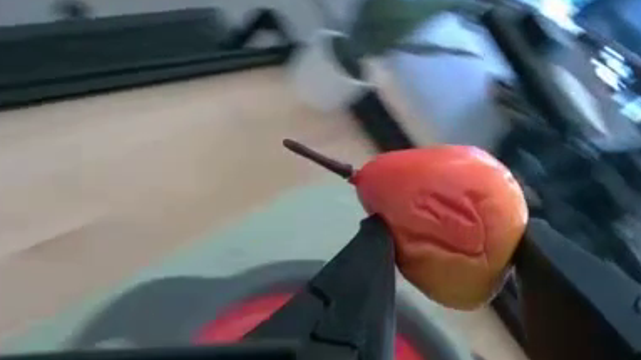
[INFO] how much farther the small orange-red stemmed toy fruit at [446, 220] is than the surface at [380, 327] (millimetres): 22
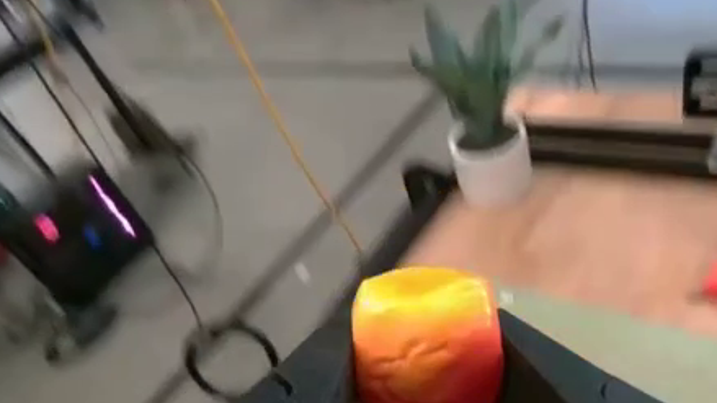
[INFO] how much farther the surface at [216, 59] is than the small orange-yellow fruit at [427, 351] (millimetres): 4642
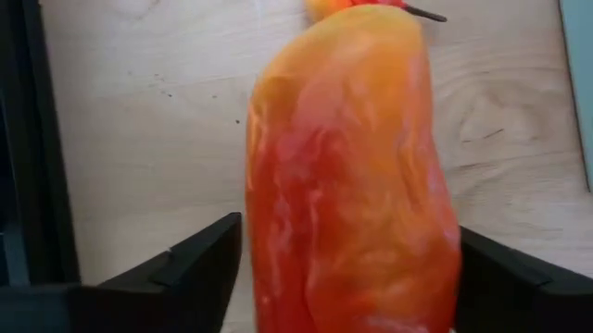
[INFO] how much farther the surface at [533, 33] is than the orange-red oval fruit at [353, 186] (millimetres): 41
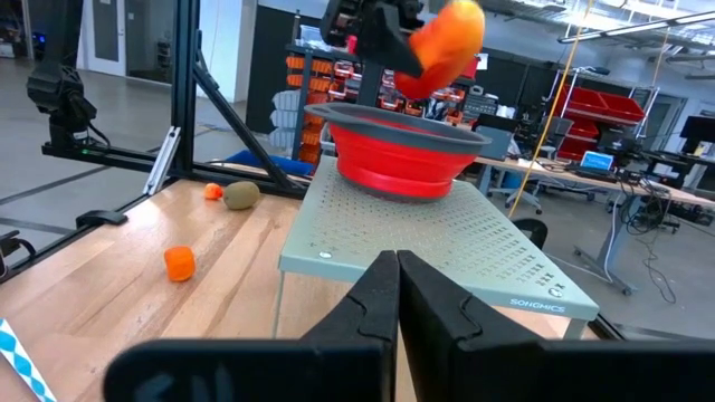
[INFO] how much farther the surface at [685, 50] is than the fruit at [441, 46] (millimetres): 4211
